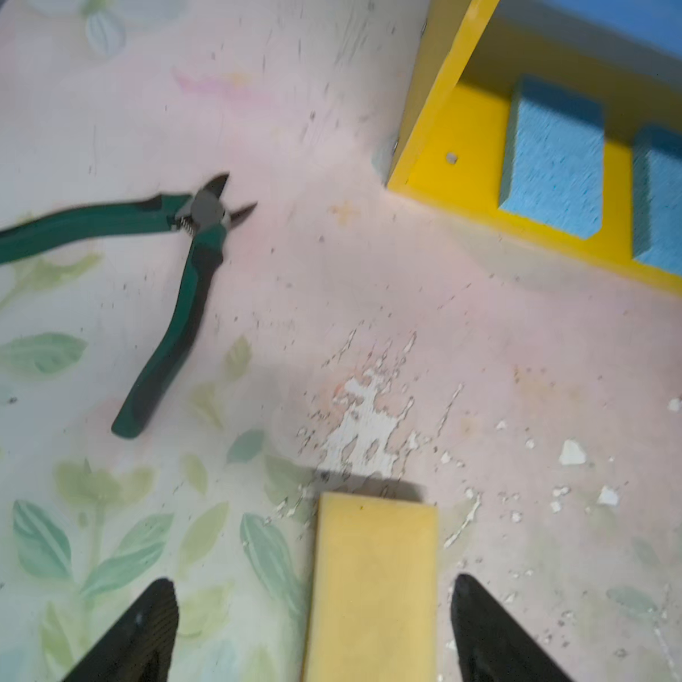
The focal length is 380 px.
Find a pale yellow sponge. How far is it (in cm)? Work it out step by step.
Pixel: (371, 614)
Endpoints: (313, 587), (435, 589)
Size in pixels = sqrt((435 - 313)^2 + (589 - 587)^2) = 122 px
Physical size ≈ 7.1 cm
Distance from the camera = focal length * physical size / size in pixels = 380 * 7.1 / 122 = 22.1 cm
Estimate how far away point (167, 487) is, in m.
0.228
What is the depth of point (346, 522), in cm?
21.9
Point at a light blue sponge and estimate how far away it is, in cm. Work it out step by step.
Pixel: (553, 166)
Endpoints: (506, 151), (603, 162)
Size in pixels = sqrt((603 - 506)^2 + (162 - 151)^2) = 98 px
Physical size ≈ 8.0 cm
Distance from the camera = focal length * physical size / size in pixels = 380 * 8.0 / 98 = 31.0 cm
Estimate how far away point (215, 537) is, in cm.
22.5
